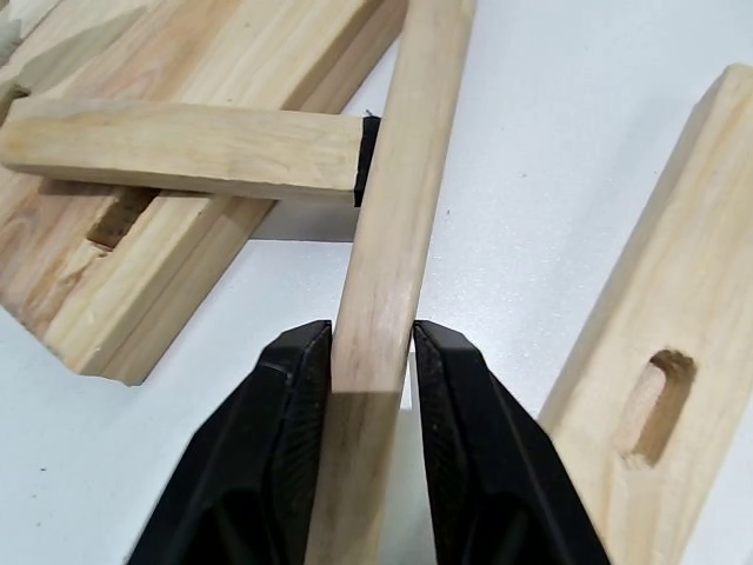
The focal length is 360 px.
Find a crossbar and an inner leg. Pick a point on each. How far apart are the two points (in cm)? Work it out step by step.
Crossbar: pixel (178, 146), depth ~ 11.3 cm
Inner leg: pixel (400, 177), depth ~ 10.2 cm
Difference in the image plane ~ 7.0 cm
Depth difference = 11.3 - 10.2 = 1.1 cm
Distance = sqrt(difference in the image plane**2 + depth difference**2) = sqrt(7.0**2 + 1.1**2) = 7.1 cm
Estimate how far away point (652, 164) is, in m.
0.128
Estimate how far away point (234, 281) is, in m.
0.137
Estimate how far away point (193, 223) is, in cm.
11.7
